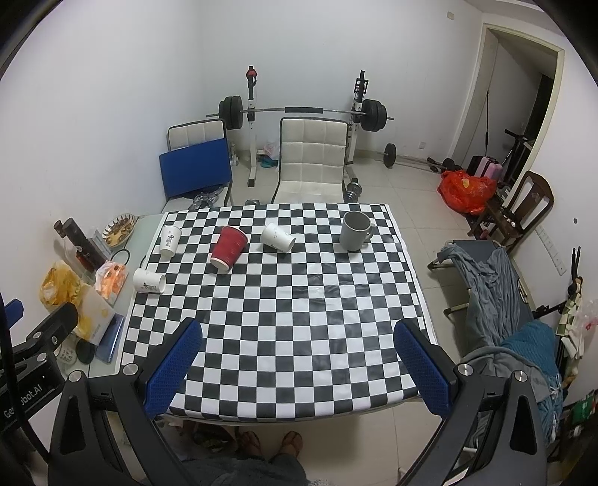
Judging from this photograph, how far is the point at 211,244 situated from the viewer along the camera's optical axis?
0.723 m

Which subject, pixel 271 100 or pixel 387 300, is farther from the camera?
pixel 271 100

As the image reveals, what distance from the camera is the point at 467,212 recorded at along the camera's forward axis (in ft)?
6.195

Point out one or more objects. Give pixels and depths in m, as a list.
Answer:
- checkered table (292,318): 0.581 m
- red cup (228,248): 0.636 m
- white paper cup (277,238): 0.675 m
- grey mug (355,230): 0.651 m

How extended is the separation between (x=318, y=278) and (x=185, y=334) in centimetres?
57.5

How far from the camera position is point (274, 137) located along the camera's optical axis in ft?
7.424

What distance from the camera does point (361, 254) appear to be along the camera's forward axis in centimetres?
71.4

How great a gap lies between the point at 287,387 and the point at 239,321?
210 millimetres

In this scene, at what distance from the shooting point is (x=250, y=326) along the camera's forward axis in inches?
22.09

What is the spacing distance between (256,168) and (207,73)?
119.9 centimetres

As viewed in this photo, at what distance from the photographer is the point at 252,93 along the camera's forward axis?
1674 millimetres

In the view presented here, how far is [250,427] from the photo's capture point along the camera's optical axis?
92.7 cm

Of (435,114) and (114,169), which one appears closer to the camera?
(114,169)

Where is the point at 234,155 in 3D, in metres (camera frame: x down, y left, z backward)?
(-1.072, 0.693, -2.315)

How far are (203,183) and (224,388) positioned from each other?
4.157ft

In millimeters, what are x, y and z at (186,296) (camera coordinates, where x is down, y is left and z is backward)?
(125, 319, -602)

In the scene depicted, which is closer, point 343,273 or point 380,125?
point 343,273

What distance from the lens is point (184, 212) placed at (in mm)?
817
